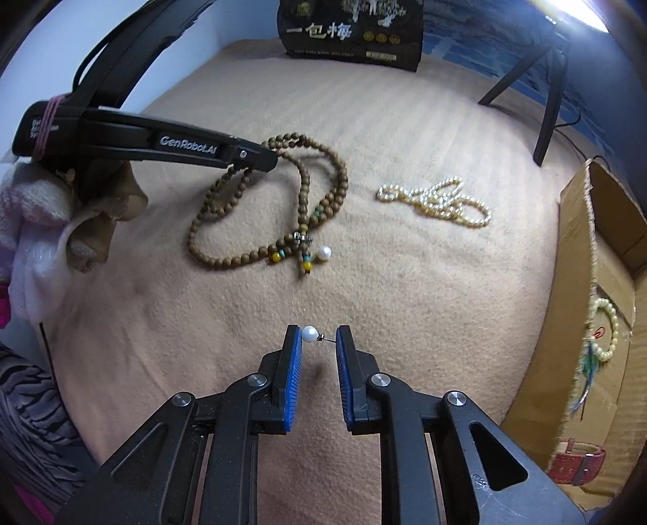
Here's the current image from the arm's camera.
In three-dimensional space, how far apart are the spot at column 149, row 99 and the spot at column 467, row 290? (Unit: centimetres) No need to be exact.
63

In three-dimensional space, how far apart are the spot at column 421, row 415 and the spot at column 474, row 90? (Unit: centimetres) No need to be exact.
42

In three-dimensional space, how far apart are the spot at column 273, row 467 and the spot at column 380, row 88? (Unit: centimetres) No need to be exact.
39

Find the depth of the spot at column 265, row 475. (Unit: centimetres) No need to be exact.
11

Find the depth of the spot at column 474, row 90. (Unit: centimetres) No need to be exact.
25

The spot at column 273, row 467 and the spot at column 149, row 99: which is further from the camera?
spot at column 149, row 99

As seen in the photo, which lies farther from the camera: the spot at column 467, row 290 or the spot at column 380, row 88?
spot at column 380, row 88

